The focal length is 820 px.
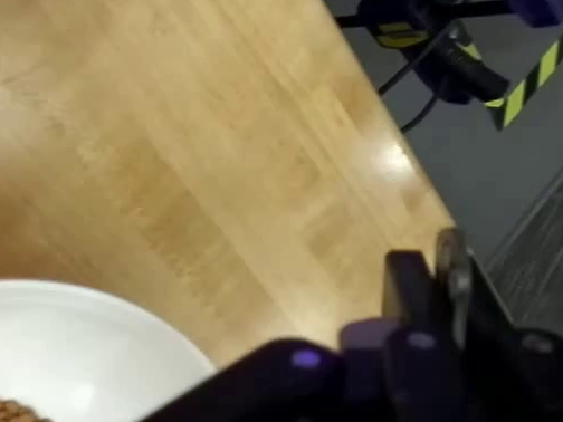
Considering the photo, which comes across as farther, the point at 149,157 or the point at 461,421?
the point at 149,157

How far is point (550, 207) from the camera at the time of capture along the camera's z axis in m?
1.931

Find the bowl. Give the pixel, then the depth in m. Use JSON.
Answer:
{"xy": [98, 371], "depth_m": 0.268}

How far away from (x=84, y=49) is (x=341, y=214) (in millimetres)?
134

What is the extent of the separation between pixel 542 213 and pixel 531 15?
148.4 centimetres

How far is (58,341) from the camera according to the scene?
0.829ft

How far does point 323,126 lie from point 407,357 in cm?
23.9

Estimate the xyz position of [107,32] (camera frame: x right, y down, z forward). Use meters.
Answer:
(-0.062, -0.064, 0.297)

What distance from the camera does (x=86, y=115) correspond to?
0.296 metres

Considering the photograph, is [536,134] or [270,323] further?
[536,134]

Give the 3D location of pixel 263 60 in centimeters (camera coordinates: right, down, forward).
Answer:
(-0.7, -6.1, 33.4)

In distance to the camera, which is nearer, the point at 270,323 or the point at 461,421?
the point at 461,421

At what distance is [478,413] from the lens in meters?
0.102

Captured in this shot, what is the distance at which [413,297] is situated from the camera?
145 mm

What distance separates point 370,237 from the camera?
0.377 meters

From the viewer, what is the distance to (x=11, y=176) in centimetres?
28.5

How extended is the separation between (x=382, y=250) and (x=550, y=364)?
0.260m

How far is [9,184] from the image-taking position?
284mm
